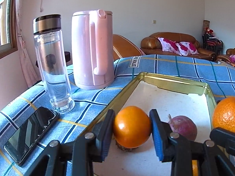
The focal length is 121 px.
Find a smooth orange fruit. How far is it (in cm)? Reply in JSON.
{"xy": [132, 126], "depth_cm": 9.2}
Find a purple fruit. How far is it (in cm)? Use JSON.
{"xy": [184, 129], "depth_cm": 14.6}
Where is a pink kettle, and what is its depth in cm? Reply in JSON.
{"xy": [92, 50], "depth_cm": 28.9}
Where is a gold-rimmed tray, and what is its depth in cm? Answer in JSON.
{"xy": [175, 80], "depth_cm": 31.3}
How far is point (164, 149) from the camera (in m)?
0.067
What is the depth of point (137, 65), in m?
0.416
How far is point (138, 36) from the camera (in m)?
2.641
